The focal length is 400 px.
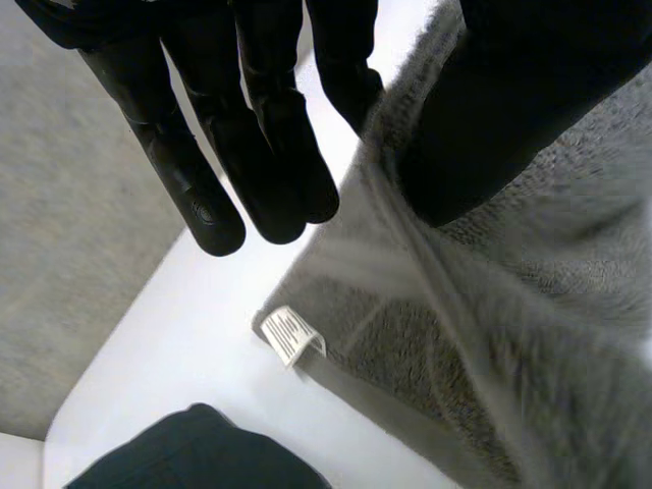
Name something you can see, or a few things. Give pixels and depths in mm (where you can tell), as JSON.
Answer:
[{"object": "towel", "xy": [490, 335]}, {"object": "white label", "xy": [291, 335]}, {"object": "dark garment", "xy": [194, 452], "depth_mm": 247}]

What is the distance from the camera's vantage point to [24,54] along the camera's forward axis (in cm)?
46.9

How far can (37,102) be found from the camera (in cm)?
48.4

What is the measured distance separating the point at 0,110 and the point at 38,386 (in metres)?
0.366

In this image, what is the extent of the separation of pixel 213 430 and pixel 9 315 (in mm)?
425

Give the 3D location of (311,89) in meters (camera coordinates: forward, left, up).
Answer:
(0.561, 0.022, 0.223)

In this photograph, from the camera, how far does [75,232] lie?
1.760ft

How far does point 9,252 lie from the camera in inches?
19.75

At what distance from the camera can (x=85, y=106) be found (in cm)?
51.2

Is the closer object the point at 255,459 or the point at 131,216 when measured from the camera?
the point at 255,459

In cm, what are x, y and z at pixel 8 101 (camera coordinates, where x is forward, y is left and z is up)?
(47.0, 37.7, 17.4)

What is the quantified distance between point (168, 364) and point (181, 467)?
19.2 centimetres

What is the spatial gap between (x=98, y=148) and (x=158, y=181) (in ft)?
0.284

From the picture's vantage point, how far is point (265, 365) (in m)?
0.310

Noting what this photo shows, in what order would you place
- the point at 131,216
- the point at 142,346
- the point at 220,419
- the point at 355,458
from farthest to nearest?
1. the point at 131,216
2. the point at 142,346
3. the point at 220,419
4. the point at 355,458

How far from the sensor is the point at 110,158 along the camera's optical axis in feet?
1.772

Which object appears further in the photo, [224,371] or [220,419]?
[224,371]

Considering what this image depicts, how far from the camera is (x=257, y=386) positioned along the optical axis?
30.3 centimetres
